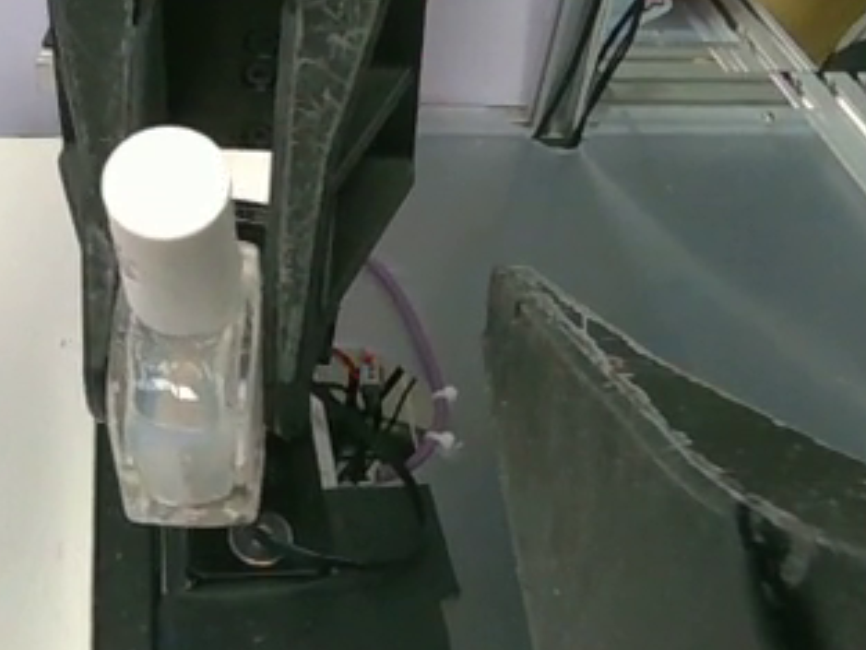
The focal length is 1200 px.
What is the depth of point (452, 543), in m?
0.586
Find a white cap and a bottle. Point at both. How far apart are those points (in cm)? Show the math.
White cap: pixel (164, 175), depth ≈ 14.7 cm
Bottle: pixel (181, 377), depth ≈ 16.6 cm
Offset in the image plane ≈ 2.8 cm
Depth offset = 16.6 - 14.7 = 1.9 cm
Total distance = √(offset in the image plane² + depth offset²) = √(2.8² + 1.9²) = 3.4 cm
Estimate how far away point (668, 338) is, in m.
0.717
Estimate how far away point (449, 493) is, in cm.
61.0
